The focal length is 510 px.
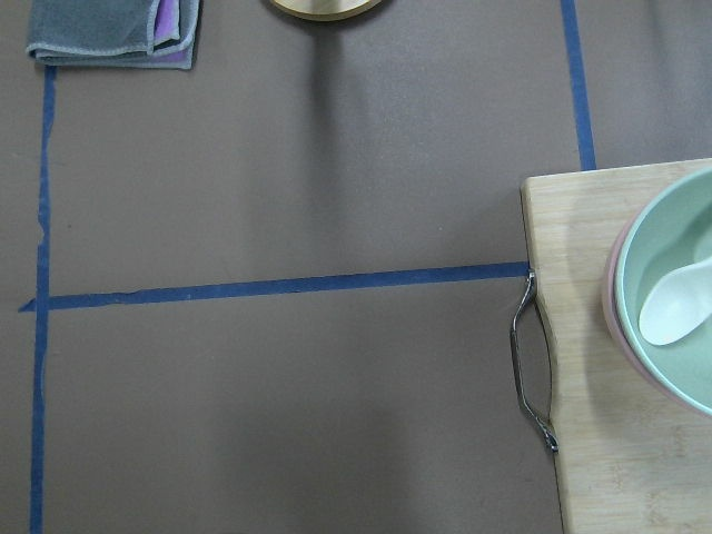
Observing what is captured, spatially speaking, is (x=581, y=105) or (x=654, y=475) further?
(x=581, y=105)

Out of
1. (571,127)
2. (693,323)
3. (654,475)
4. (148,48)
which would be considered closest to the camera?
(693,323)

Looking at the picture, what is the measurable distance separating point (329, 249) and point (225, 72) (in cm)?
16.1

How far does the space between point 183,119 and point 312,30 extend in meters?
0.119

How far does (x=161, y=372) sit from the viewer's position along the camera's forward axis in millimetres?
369

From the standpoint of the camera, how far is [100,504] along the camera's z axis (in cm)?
36.1

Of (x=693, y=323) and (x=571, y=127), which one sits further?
(x=571, y=127)

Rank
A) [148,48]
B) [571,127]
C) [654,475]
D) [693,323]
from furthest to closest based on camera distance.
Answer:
[148,48] → [571,127] → [654,475] → [693,323]

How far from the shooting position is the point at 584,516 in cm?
31.5

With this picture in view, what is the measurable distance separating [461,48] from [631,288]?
208mm

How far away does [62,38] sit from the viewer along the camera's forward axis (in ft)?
1.286

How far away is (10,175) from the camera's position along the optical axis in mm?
400

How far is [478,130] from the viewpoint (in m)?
0.369

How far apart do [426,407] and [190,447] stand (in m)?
0.167

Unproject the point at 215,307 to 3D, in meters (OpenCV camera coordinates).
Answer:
(-0.102, 0.030, 0.371)

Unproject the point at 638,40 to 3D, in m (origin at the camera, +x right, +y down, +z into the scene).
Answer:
(0.200, -0.161, 0.366)

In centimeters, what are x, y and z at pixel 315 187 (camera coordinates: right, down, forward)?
(-3.1, -5.7, 37.5)

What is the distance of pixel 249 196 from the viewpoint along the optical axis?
37.9 cm

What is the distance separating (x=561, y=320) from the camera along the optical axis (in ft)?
1.087

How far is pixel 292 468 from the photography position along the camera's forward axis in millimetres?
352

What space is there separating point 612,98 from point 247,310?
0.982 ft

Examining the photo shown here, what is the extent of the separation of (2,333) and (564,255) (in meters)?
0.408

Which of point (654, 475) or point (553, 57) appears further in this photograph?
point (553, 57)
